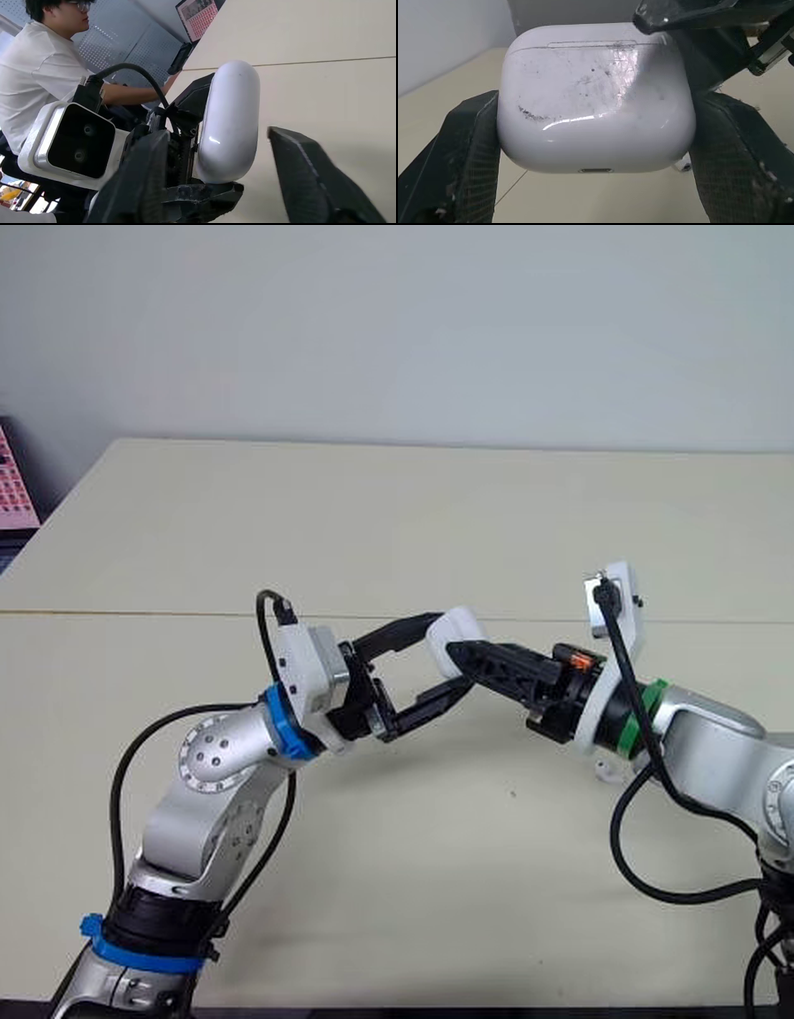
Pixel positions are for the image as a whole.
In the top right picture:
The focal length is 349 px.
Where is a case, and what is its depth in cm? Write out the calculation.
Pixel: (595, 110)
Endpoints: (498, 98), (691, 98)
Size in pixels = 691 - 498 = 193 px
Real size ≈ 4.8 cm
Distance = focal length × real size / size in pixels = 349 × 4.8 / 193 = 8.7 cm
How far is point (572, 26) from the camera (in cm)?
10.1
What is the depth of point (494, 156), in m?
0.09
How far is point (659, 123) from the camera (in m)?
0.08
